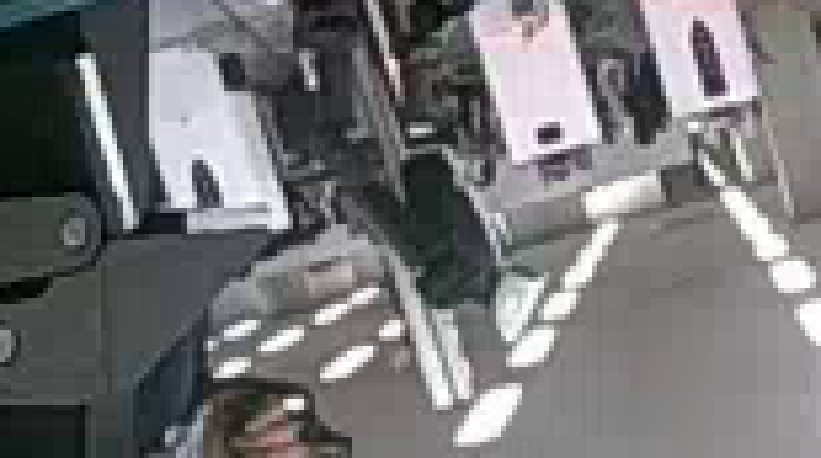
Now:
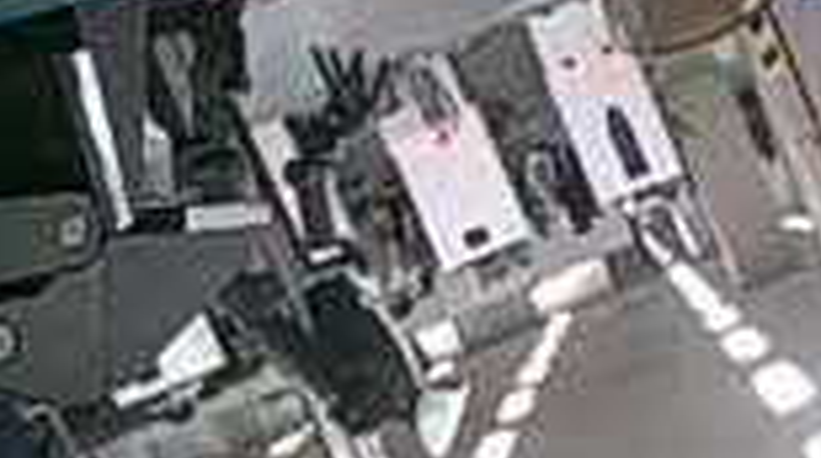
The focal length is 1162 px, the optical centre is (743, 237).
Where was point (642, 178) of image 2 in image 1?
[719, 97]
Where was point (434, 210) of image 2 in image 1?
[510, 102]
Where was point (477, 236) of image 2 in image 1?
[549, 134]
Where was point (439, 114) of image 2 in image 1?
[528, 8]
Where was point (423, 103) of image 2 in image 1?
out of view
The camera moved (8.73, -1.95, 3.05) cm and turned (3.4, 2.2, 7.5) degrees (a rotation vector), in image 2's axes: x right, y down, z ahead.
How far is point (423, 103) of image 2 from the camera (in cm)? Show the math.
Match in image 1: out of view, so can't triangulate
Depth by eye ≈ 616.5 cm
